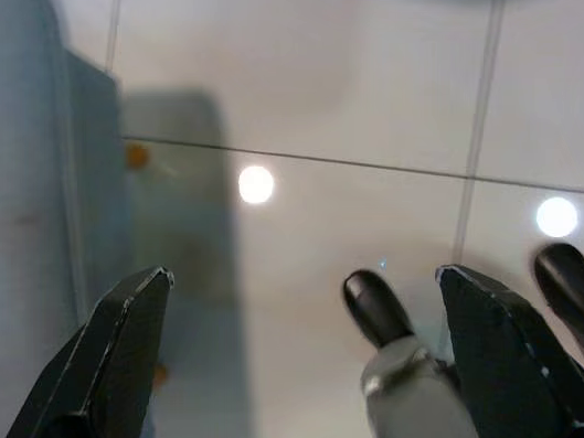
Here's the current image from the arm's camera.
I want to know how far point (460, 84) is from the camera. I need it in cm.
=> 69.0 cm
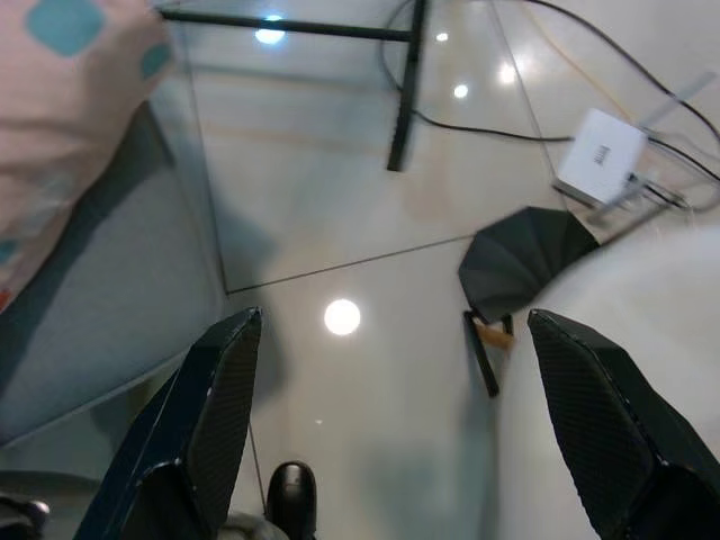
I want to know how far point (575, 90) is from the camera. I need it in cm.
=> 79.0 cm
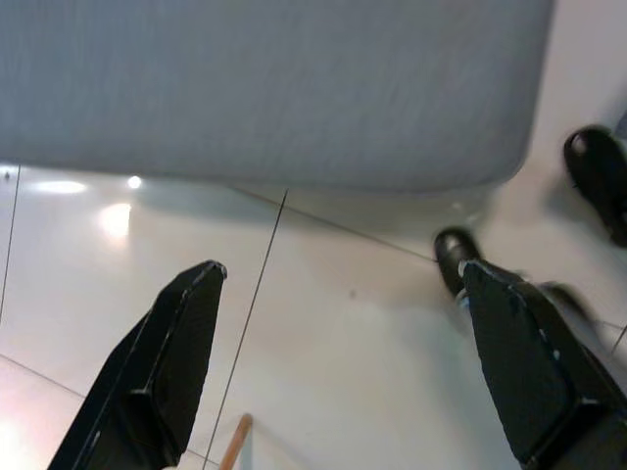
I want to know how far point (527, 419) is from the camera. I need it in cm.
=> 7.8 cm
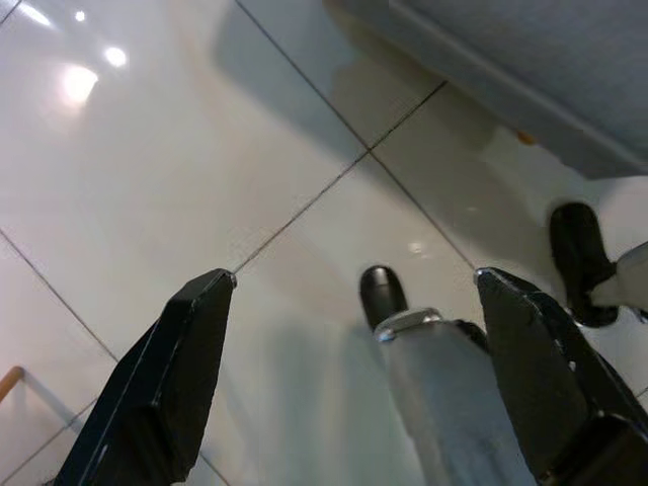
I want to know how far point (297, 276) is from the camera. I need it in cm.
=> 65.5 cm
